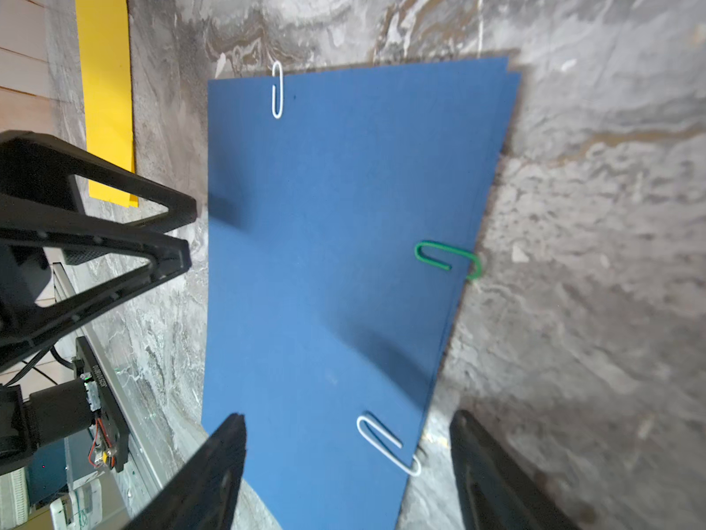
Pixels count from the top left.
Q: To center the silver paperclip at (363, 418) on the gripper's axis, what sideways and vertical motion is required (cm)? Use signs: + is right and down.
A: [0.4, 2.1]
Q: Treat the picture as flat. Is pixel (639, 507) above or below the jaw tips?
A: below
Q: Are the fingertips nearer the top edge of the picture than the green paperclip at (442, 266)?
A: no
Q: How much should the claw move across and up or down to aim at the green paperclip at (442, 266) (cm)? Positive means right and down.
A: [2.9, -4.4]
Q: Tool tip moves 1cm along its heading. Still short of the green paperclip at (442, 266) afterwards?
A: yes
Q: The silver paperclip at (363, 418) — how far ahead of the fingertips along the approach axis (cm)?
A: 2.0
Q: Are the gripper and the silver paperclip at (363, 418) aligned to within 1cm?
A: no
